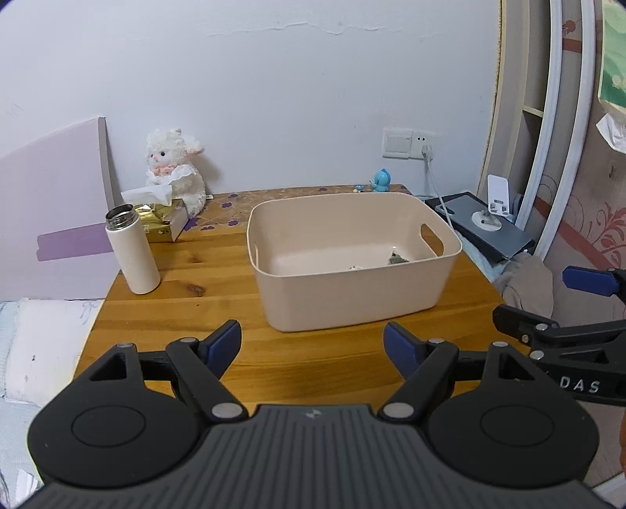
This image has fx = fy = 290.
<question>For this photo, is the beige plastic bin at pixel <352, 297> or the white plush lamb at pixel <174, 172> closer to the camera?</question>
<answer>The beige plastic bin</answer>
<question>Which is farther from the spot the photo was taken from, the white flask at pixel <132, 250> or the wooden table at pixel <204, 282>?</question>
<answer>The wooden table</answer>
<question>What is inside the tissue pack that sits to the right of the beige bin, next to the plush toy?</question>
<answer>The gold pack with a white tissue sticking out is to the left of the bin, not the right.</answer>
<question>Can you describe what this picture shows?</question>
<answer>A black gripper with blue-tipped fingers faces a wooden table holding a large beige bin, with a bottle, a plush toy and a few other items around it against a white wall.</answer>
<question>How far is the white flask at pixel <132, 250> located from the wooden table at pixel <204, 282>?</question>
<answer>14 cm</answer>
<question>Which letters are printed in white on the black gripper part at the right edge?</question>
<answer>DAS</answer>
<question>What's the depth of the gold tissue box at pixel <160, 223> in this frame?</question>
<answer>58 cm</answer>
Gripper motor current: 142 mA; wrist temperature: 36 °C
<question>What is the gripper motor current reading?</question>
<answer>The gripper motor current is 142 mA.</answer>
